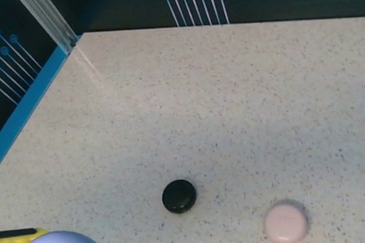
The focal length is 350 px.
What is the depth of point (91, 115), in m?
0.669
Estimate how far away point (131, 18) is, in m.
0.759
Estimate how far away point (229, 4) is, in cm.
63.6
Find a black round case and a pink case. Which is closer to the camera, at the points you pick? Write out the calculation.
Black round case: at (179, 196), depth ≈ 47.9 cm
Pink case: at (286, 222), depth ≈ 40.5 cm
Comparison: 40.5 < 47.9
Closer to the camera: pink case
